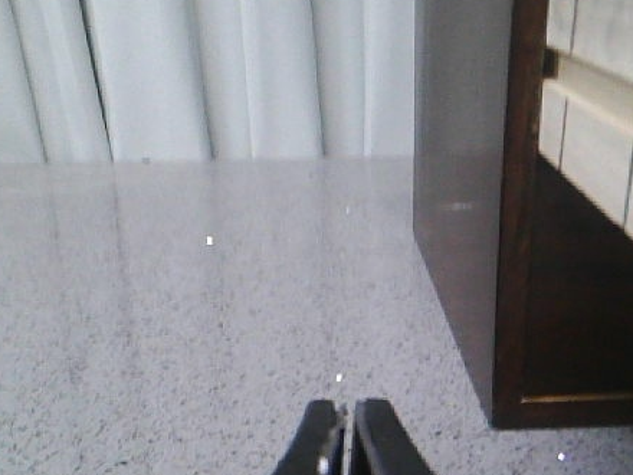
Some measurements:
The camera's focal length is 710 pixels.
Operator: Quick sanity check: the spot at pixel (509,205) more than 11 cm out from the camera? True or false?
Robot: true
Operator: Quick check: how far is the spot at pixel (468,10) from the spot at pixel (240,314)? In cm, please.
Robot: roughly 20 cm
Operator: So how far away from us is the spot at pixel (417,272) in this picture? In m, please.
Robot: roughly 0.45 m
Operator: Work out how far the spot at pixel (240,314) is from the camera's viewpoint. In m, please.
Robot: roughly 0.40 m
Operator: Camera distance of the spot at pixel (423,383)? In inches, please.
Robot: roughly 13 in
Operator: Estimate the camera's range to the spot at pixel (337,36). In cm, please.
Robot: roughly 73 cm
